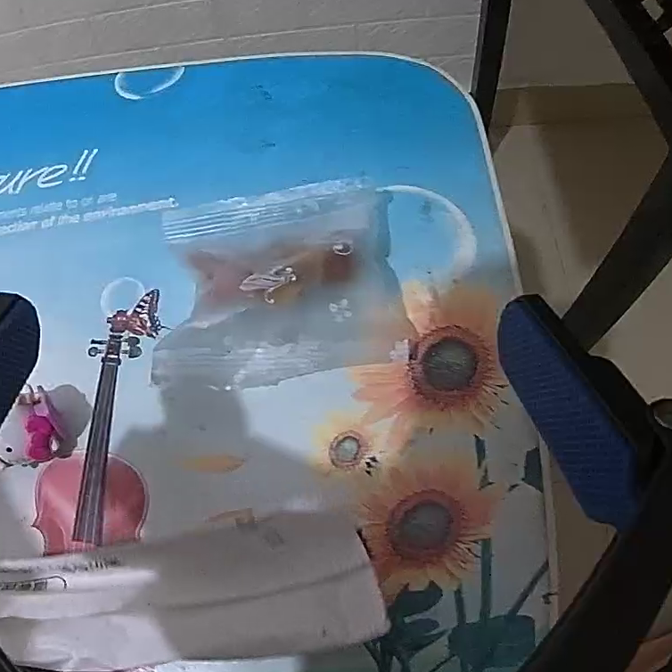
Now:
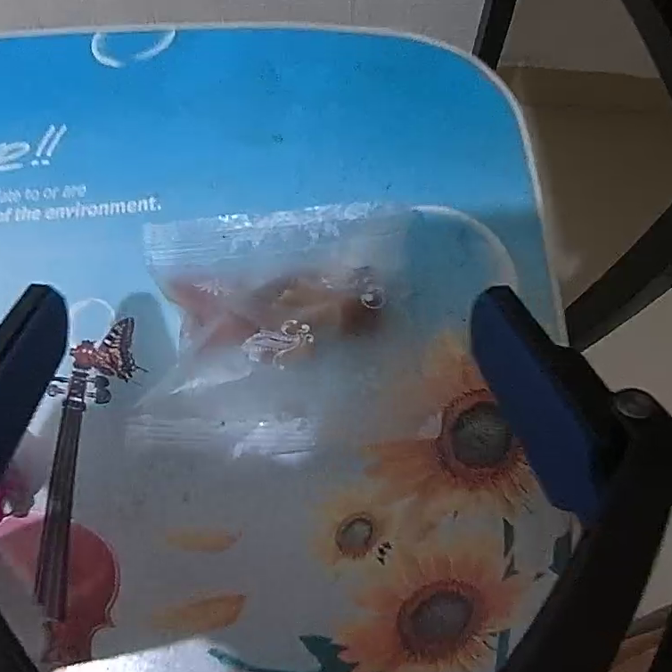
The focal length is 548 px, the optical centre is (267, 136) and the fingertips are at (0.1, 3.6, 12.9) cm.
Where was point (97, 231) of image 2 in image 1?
[126, 226]
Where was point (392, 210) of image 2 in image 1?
[361, 185]
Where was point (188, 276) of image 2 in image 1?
[198, 246]
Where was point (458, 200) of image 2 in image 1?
[423, 181]
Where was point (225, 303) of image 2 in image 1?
[229, 265]
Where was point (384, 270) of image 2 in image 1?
[354, 229]
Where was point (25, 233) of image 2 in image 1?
[65, 234]
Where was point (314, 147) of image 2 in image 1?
[299, 145]
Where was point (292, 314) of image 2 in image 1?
[280, 262]
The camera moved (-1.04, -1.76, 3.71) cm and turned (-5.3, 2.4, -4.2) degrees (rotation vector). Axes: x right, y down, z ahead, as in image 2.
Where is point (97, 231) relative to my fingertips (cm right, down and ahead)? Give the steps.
Same point in image 1: (126, 226)
Lens distortion: small
Without the rotation = (126, 226) rotated by (5.3, -2.4, 4.2) degrees = (98, 164)
Shift in y = 164 - 231 = -67 px
Pixels from centre = 164 - 136 = 28 px
Depth = (focal length × move down - pixels from centre × move ahead) / shift = (548 × (-1.76) - 28 × 3.71) / (-67) = (-964.48 - 103.88) / (-67) = -1068.36 / (-67) = 15.9 cm
Right of the camera ≈ -5.2 cm
Down from the camera ≈ 2.9 cm
From the fingertips = (right, down, depth) - fingertips = (-5.2, 2.9, 15.9) - (0.1, 3.6, 12.9) = (-5.3, -0.7, 3.0) cm
Would the fingertips close on that exact spot? no
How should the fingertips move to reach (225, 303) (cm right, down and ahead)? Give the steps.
Same point in image 1: (229, 265)
Lens distortion: small
Without the rotation = (229, 265) rotated by (5.3, -2.4, 4.2) degrees = (199, 209)
Shift in y = 209 - 303 = -94 px
Pixels from centre = 209 - 136 = 73 px
Depth = (focal length × move down - pixels from centre × move ahead) / shift = (548 × (-1.76) - 73 × 3.71) / (-94) = (-964.48 - 270.83) / (-94) = -1235.31 / (-94) = 13.1 cm
Right of the camera ≈ -1.1 cm
Down from the camera ≈ 4.2 cm
From the fingertips = (right, down, depth) - fingertips = (-1.1, 4.2, 13.1) - (0.1, 3.6, 12.9) = (-1.2, 0.6, 0.2) cm
Would the fingertips close on that exact spot? yes
